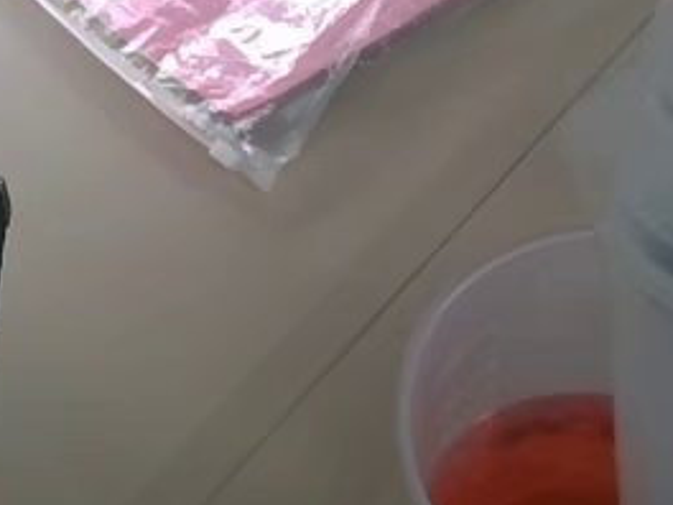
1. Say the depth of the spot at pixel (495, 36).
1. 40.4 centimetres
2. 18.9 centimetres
1.
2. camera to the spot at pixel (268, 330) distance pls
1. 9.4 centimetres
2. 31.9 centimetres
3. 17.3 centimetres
2.
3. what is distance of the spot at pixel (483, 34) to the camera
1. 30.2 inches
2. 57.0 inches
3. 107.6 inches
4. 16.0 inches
4.
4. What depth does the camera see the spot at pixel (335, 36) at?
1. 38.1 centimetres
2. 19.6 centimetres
1.
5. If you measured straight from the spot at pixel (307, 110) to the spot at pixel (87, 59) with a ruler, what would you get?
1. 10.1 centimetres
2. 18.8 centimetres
1.
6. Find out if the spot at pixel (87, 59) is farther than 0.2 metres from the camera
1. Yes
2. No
1.
